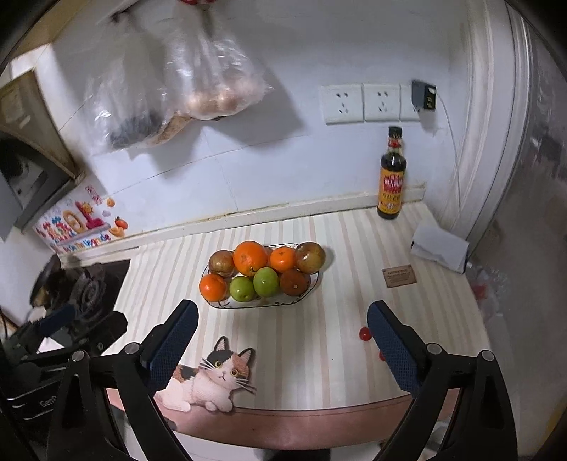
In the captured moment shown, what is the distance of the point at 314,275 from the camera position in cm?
43.9

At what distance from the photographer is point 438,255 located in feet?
1.326

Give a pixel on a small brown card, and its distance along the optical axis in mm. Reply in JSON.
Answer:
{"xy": [399, 277], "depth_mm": 416}

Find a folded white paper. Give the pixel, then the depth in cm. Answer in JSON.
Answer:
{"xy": [439, 248], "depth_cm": 40.8}

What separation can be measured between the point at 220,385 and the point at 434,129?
0.732 metres

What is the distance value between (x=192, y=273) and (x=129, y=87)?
1.528ft

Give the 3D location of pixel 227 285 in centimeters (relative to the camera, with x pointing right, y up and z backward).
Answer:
(-12.4, -10.2, -48.3)

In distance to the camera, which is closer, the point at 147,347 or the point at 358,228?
the point at 147,347

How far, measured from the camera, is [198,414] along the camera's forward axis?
302 millimetres

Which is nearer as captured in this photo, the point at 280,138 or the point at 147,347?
the point at 147,347

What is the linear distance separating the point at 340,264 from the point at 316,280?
0.255 feet

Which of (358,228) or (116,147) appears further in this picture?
(358,228)

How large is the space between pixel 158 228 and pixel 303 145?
0.516m

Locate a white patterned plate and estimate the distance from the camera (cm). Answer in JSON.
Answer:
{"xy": [227, 304], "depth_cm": 44.5}

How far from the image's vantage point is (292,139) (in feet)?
1.442

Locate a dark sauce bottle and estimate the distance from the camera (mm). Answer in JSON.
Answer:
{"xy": [392, 181], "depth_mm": 436}

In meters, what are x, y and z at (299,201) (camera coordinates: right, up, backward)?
(0.047, 0.103, -0.574)

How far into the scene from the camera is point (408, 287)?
15.56 inches

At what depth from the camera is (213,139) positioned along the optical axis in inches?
16.94

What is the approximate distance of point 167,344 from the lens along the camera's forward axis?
0.074 m

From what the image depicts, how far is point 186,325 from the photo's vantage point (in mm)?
92
